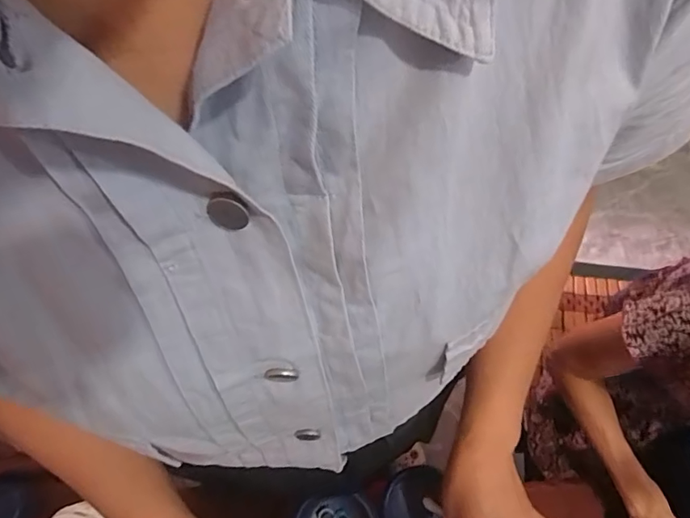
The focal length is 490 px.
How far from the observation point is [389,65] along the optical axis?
0.166 metres

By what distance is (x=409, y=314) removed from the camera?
0.713 ft

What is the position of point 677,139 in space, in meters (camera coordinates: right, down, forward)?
(0.193, -0.068, 0.290)

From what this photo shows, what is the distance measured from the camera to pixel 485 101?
180 mm

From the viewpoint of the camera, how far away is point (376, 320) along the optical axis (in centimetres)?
21.4

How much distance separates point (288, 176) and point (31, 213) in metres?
0.086

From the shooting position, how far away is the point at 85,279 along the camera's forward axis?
187 mm

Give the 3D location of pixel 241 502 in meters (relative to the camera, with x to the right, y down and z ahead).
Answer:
(-0.110, 0.258, 0.498)

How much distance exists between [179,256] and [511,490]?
0.335 m

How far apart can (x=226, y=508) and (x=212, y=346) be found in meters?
0.368

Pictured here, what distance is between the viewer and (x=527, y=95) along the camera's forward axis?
0.595ft

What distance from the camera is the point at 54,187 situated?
0.556 feet

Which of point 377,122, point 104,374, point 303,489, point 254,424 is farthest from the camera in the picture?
point 303,489

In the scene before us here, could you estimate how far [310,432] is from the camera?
10.83 inches

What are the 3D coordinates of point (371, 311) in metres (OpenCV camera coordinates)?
(0.011, 0.023, 0.210)

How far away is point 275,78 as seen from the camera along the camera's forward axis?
0.151m

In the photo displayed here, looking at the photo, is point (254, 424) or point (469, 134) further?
point (254, 424)

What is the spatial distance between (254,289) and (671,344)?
0.505 m

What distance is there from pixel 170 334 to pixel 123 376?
3.0 cm

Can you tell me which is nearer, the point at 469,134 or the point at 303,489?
the point at 469,134

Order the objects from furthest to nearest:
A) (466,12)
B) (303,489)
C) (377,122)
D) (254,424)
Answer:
(303,489) > (254,424) > (377,122) > (466,12)

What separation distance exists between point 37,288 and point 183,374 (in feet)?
0.206
